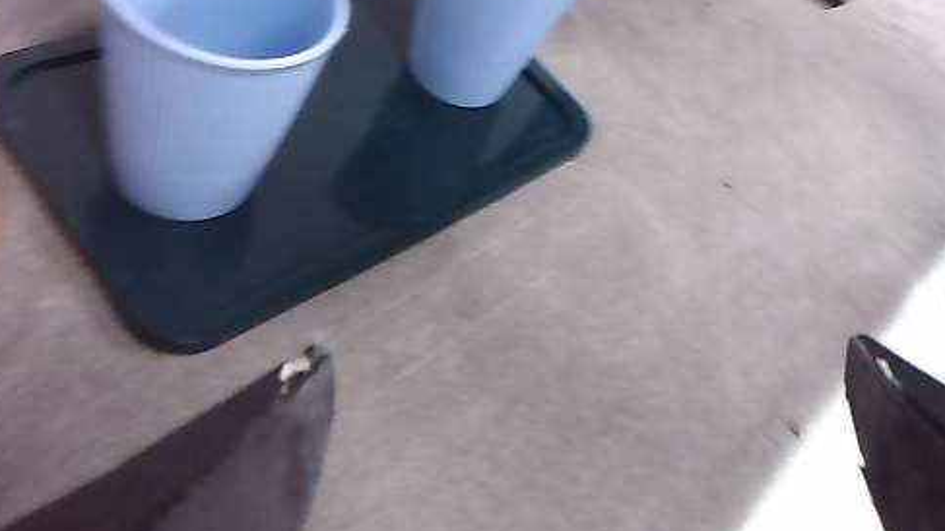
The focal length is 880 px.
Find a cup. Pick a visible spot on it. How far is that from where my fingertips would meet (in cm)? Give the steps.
Where the fingertips would meet: pixel (597, 367), depth ≈ 12.3 cm
Cup: pixel (224, 14), depth ≈ 36.4 cm
Forward = object depth − fingertip depth = 36.4 − 12.3 = 24.1 cm
Right of the fingertips ≈ -15.2 cm
Down from the fingertips ≈ -8.8 cm
Total distance = √(forward² + right² + down²) = √(24.1² + (-15.2)² + (-8.8)²) = 29.8 cm
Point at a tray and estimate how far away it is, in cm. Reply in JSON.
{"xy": [379, 165], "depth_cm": 43.4}
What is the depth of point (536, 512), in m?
0.36
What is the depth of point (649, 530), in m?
0.38
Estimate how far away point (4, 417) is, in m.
0.30
